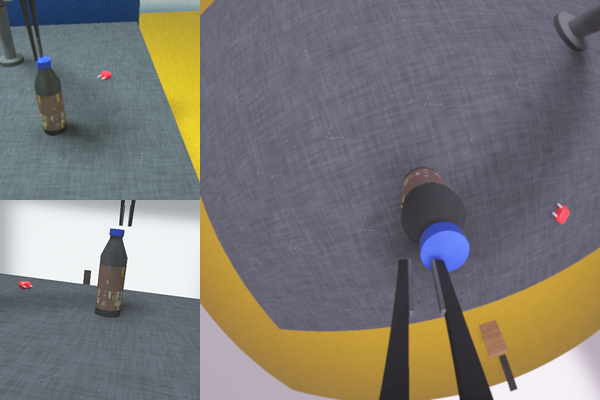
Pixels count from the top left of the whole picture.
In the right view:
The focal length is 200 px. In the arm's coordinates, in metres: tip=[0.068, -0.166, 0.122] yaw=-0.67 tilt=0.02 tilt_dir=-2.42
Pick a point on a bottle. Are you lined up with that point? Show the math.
Bottle: at (431, 211)
Where the gripper would land: (418, 236)
Error right in the picture ≈ 0.008 m
Error up in the picture ≈ 0.017 m
Picture right, in the arm's axes = (cos(yaw), sin(yaw)) = (cos(-0.67), sin(-0.67)) = (0.784, -0.621)
Picture up, in the arm's axes = (-sin(yaw), cos(yaw)) = (0.621, 0.784)
Move = error right × picture right + error up × picture up = 0.008 × (0.784, -0.621) + 0.017 × (0.621, 0.784) = (0.017, 0.008) m
Target = tip + move = (0.068, -0.166) + (0.017, 0.008) = (0.085, -0.158) m
Length of the move = √(0.017² + 0.008²) = 0.019 m
Lined up (within 0.02 m)? 0.019 < 0.02, so yes
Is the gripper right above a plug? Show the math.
Plug: at (561, 214)
Where the gripper would land: (418, 236)
Error right in the picture ≈ 0.278 m
Error up in the picture ≈ -0.038 m (measured in the arm's xy plane; from this camera angle, the point appears above the landing spot)
Picture right, in the arm's axes = (cos(yaw), sin(yaw)) = (cos(-0.67), sin(-0.67)) = (0.784, -0.621)
Picture up, in the arm's axes = (-sin(yaw), cos(yaw)) = (0.621, 0.784)
Move = error right × picture right + error up × picture up = 0.278 × (0.784, -0.621) + (-0.038) × (0.621, 0.784) = (0.194, -0.202) m
Target = tip + move = (0.068, -0.166) + (0.194, -0.202) = (0.262, -0.368) m
Length of the move = √(0.194² + (-0.202)²) = 0.280 m
Lined up (within 0.02 m)? 0.280 ≥ 0.02, so no
